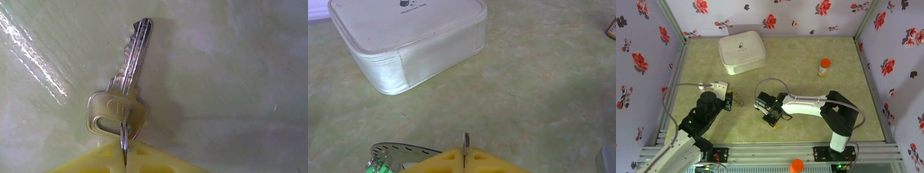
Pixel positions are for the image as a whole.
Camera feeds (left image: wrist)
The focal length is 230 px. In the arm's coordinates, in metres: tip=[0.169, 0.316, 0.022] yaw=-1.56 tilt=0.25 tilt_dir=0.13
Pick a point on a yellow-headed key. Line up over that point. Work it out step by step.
Yellow-headed key: at (129, 64)
Spot straight below the gripper: (125, 142)
Gap right in the image: about 0.002 m
Gap up in the image: about 0.034 m
Image right, in the arm's axes = (cos(yaw), sin(yaw)) = (cos(-1.56), sin(-1.56)) = (0.011, -1.000)
Image up, in the arm's axes = (-sin(yaw), cos(yaw)) = (1.000, 0.011)
Move = gap right * image right + gap up * image up = 0.002 * (0.011, -1.000) + 0.034 * (1.000, 0.011) = (0.034, -0.002) m
New position = tip + move = (0.169, 0.316) + (0.034, -0.002) = (0.203, 0.314) m
Distance to move = sqrt(0.034^2 + (-0.002)^2) = 0.034 m
Lined up already (within 0.02 m)? 0.034 >= 0.02, so no
